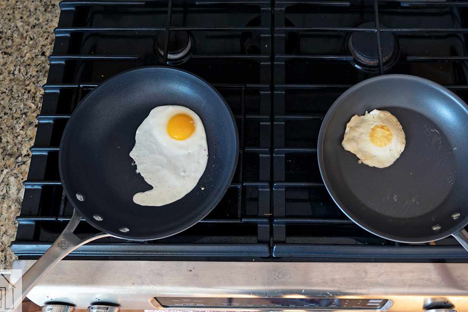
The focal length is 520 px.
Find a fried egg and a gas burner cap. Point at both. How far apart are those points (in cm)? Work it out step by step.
Fried egg: pixel (169, 153), depth ≈ 74.0 cm
Gas burner cap: pixel (370, 48), depth ≈ 79.0 cm
Gap in the image plane ≈ 33.8 cm
Depth gap = 79.0 - 74.0 = 5.0 cm
Straight-line distance = √(gap in the image plane² + depth gap²) = √(33.8² + 5.0²) = 34.2 cm
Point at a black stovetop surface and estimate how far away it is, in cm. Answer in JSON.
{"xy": [276, 90], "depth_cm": 76.4}
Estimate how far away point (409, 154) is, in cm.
74.3
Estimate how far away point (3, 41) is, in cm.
83.4
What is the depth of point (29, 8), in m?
0.85
